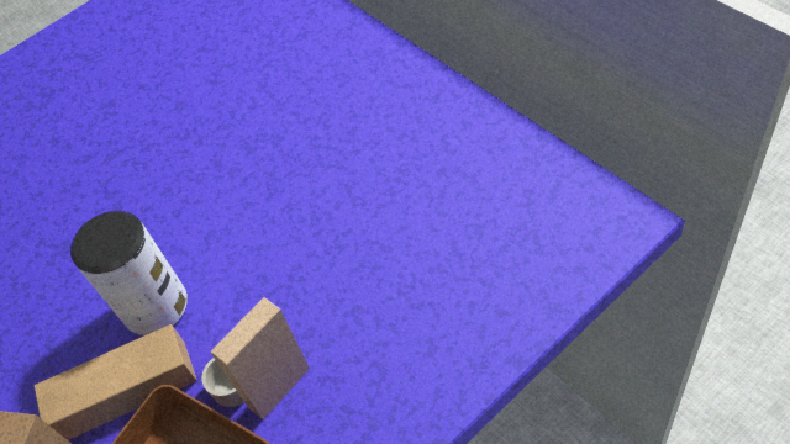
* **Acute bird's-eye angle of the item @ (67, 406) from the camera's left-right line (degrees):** 24
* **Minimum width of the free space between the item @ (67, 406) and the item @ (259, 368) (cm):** 6
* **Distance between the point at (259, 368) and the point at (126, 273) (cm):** 14
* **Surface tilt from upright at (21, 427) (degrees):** 89
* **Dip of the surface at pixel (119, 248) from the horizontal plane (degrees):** 0
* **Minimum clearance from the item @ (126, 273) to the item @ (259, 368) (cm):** 12
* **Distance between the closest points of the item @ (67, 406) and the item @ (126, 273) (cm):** 2
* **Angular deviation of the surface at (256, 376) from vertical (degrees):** 0
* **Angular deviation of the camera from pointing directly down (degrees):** 36
